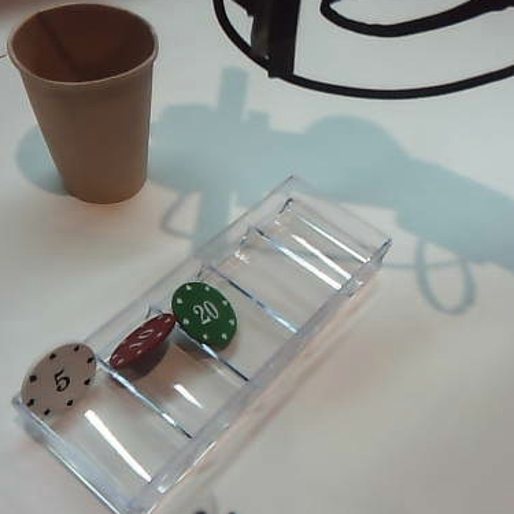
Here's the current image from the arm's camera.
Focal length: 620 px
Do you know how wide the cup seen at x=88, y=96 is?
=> 68 millimetres
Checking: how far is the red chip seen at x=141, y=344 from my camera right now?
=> 298 millimetres
